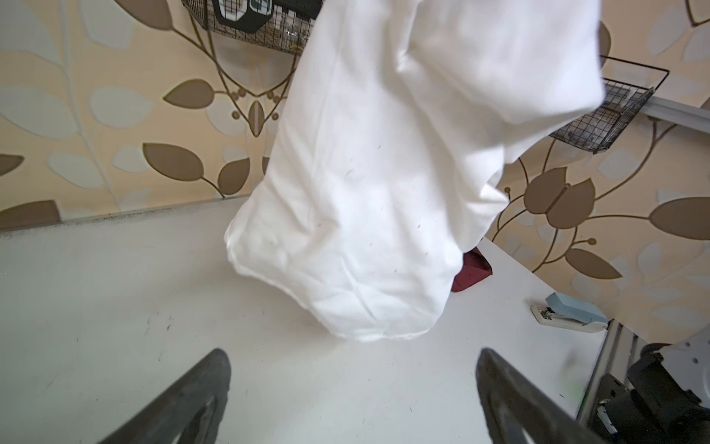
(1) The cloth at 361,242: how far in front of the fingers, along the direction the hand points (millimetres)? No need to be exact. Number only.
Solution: 116
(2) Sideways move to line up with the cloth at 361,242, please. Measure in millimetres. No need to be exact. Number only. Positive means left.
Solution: -8
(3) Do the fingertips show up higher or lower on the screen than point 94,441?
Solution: higher
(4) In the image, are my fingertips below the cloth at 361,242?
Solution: yes
